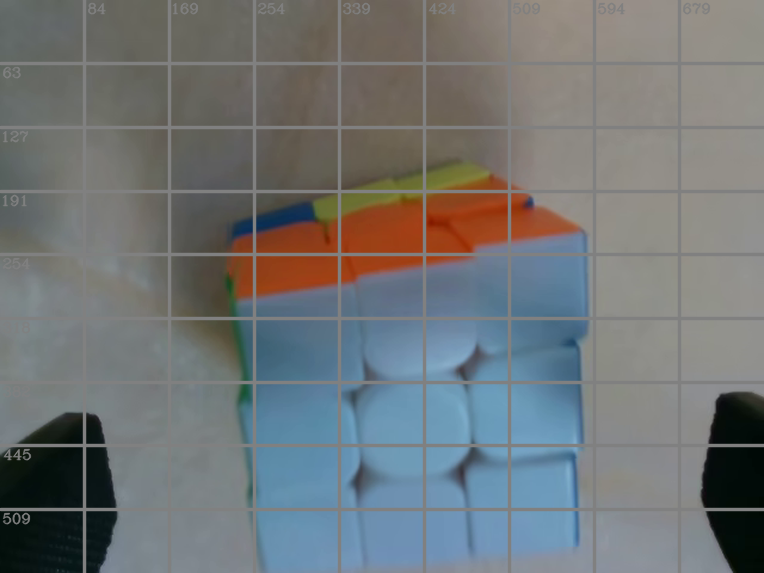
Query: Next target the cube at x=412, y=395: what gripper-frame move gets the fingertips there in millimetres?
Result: right: 0 millimeters, up: 15 millimeters, back: 4 millimeters
